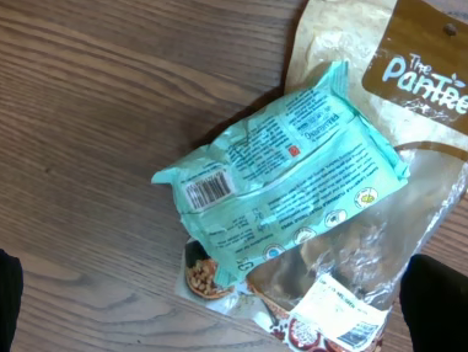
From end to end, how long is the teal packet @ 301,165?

That's around 11.3 centimeters.

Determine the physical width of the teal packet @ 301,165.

Probably around 7.3 centimeters.

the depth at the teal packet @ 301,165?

It's about 21.4 centimeters away.

